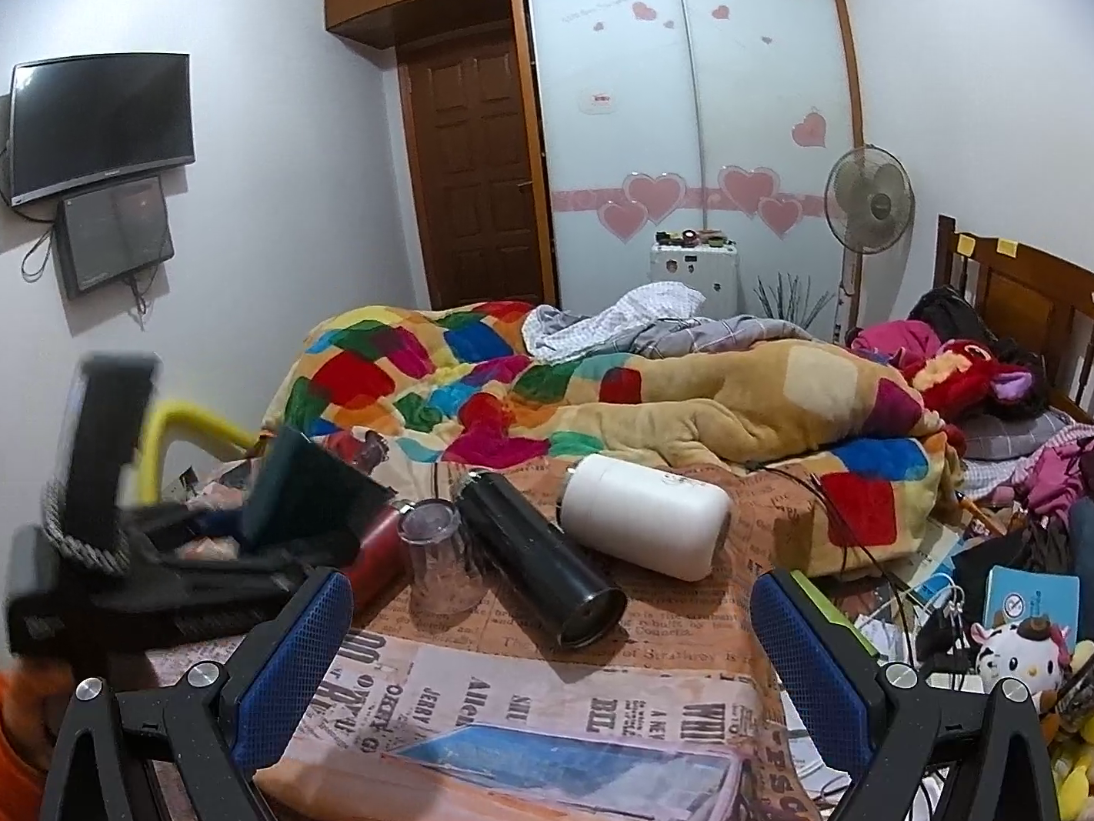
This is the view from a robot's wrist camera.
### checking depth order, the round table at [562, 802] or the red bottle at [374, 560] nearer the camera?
It looks like the round table is nearer.

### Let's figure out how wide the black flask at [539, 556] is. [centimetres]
Maybe 5.8 cm.

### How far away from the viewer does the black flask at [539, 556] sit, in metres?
Somewhere near 0.362 m.

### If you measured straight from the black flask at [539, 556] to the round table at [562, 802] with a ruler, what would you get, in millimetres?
Close to 188 mm.

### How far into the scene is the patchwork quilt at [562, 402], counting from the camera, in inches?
35.2 in, roughly.

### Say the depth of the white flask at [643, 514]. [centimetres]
37.3 cm from the camera.

